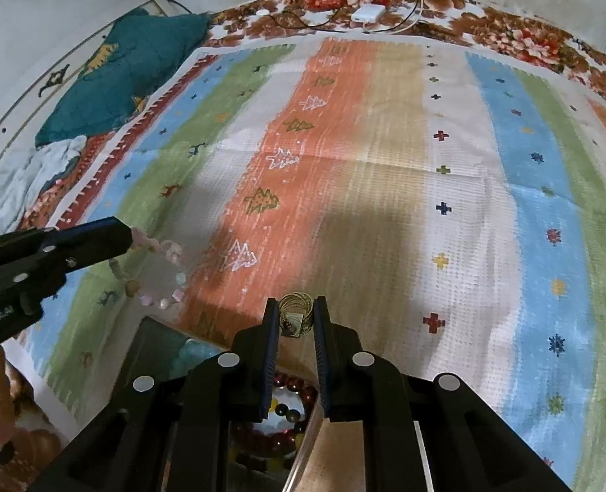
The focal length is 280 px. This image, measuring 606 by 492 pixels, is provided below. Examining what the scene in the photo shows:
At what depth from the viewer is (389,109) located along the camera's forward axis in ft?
1.134

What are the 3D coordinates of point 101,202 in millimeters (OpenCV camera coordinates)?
(-337, -73, 371)

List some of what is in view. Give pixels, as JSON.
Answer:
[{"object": "gold wire ring", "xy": [296, 312]}, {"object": "tray", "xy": [287, 474]}]

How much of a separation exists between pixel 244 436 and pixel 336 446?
2.81 inches

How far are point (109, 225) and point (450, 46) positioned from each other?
2.255ft

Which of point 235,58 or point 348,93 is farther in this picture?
point 235,58

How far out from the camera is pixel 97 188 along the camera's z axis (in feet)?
1.305

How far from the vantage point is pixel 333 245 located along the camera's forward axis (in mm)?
257

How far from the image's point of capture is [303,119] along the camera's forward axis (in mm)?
363

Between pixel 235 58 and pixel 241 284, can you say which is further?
pixel 235 58

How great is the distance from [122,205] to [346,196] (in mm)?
322

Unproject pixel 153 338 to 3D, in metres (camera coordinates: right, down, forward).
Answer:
(-0.107, 0.066, 0.169)

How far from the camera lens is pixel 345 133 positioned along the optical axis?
33.3cm

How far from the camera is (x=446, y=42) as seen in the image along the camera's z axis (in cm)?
44.4

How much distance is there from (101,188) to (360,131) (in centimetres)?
44.1

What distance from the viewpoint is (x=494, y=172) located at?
258 millimetres

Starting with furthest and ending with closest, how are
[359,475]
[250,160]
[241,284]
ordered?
[250,160]
[241,284]
[359,475]

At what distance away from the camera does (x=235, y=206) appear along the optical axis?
0.302m
